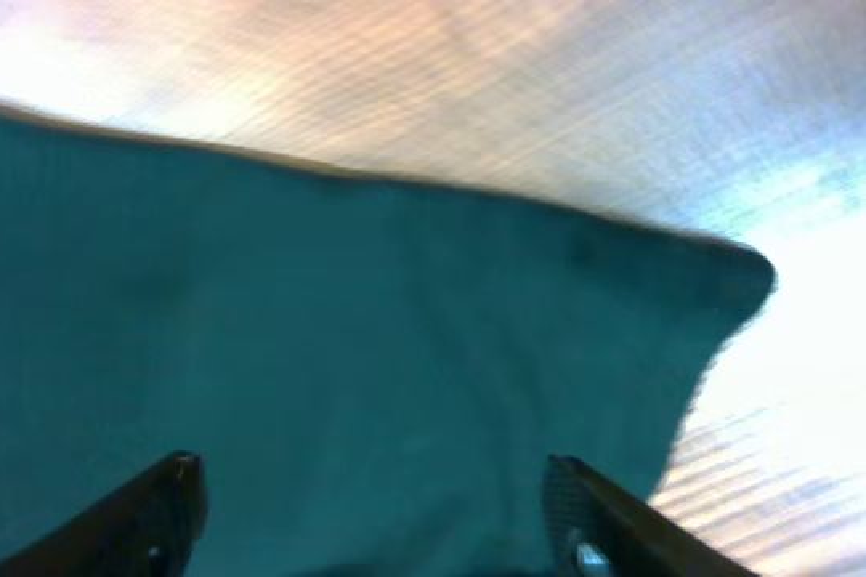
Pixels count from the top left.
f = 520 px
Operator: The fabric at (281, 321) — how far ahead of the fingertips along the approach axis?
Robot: 4.3 inches
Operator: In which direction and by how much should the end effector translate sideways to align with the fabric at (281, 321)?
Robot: 1.5 inches to the left
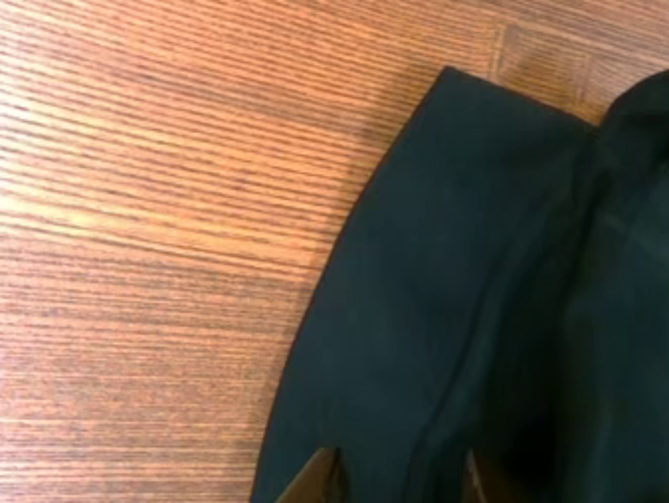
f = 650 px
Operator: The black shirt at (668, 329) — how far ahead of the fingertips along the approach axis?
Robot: 5.7 inches
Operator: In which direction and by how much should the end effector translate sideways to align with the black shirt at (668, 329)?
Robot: 4.0 inches to the right
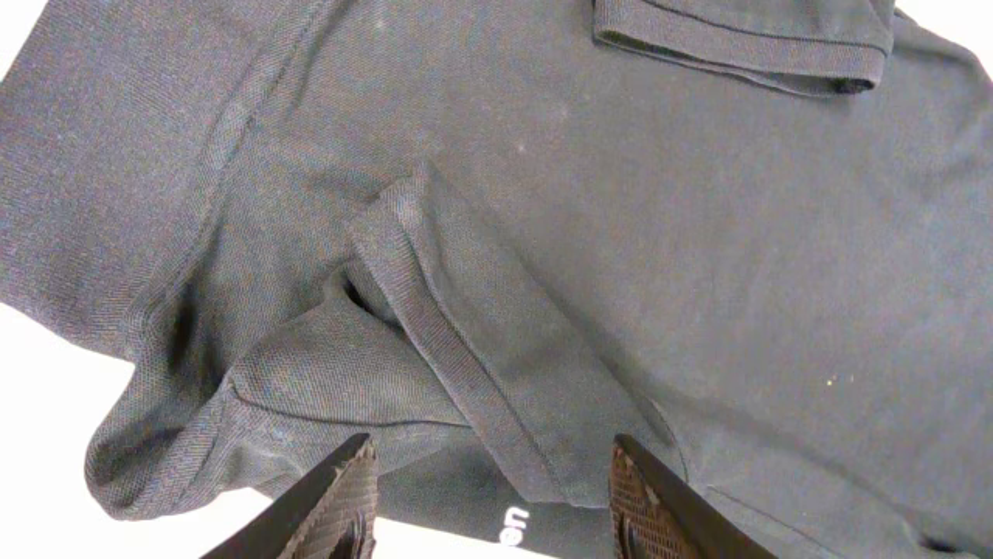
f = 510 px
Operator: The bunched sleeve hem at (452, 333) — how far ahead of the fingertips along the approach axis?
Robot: 3.3 inches
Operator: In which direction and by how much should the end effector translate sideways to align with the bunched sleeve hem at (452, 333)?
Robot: 0.6 inches to the left
